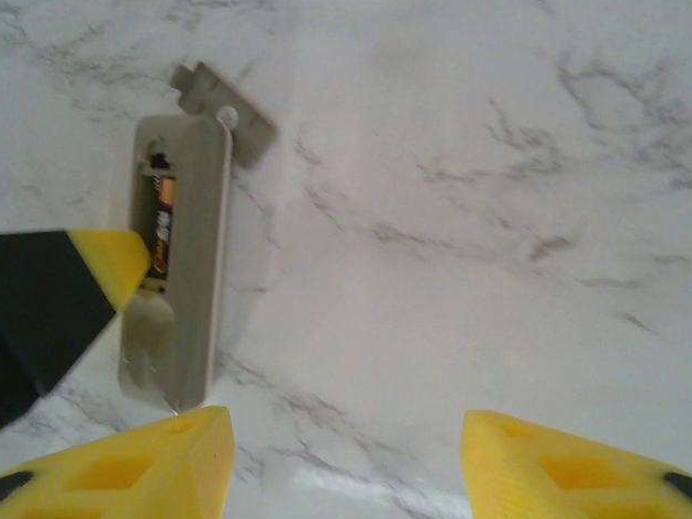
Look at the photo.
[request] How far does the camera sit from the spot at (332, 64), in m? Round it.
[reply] 0.18
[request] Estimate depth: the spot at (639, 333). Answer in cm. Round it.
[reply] 13
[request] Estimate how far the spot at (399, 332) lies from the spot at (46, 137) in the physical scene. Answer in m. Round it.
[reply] 0.24
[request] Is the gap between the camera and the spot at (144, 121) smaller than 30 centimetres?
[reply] yes
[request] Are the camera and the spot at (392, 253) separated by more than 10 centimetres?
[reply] yes
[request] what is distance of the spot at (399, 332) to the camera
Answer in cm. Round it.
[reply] 17
